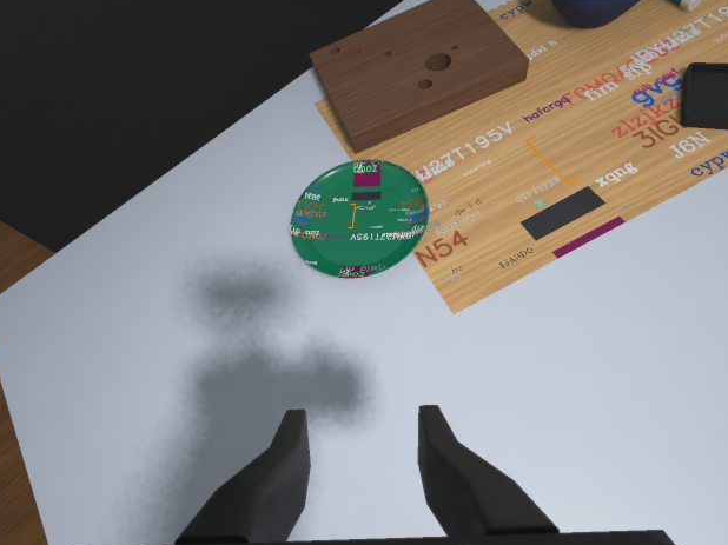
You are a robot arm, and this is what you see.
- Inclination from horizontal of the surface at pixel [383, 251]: 2 deg
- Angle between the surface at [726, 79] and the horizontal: 1 deg
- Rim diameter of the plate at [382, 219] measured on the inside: 13 cm
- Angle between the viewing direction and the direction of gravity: 30 deg
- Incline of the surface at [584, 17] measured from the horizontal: 57 deg
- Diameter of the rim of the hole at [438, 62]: 3 cm
